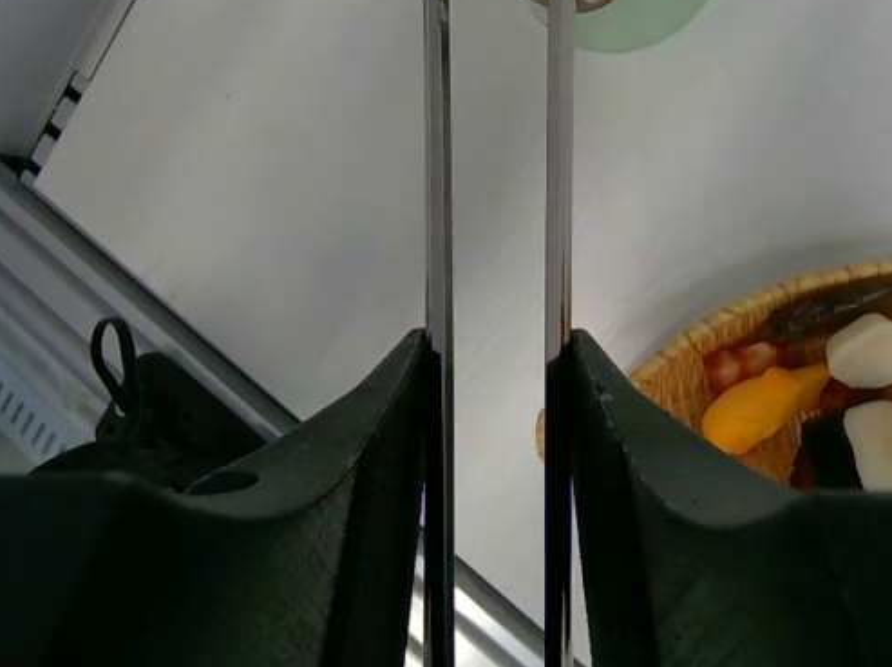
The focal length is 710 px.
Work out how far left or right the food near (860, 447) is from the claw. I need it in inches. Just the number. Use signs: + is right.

5.5

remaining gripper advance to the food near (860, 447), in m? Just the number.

0.035

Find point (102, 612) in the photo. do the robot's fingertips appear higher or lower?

higher

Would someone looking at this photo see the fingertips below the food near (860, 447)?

no

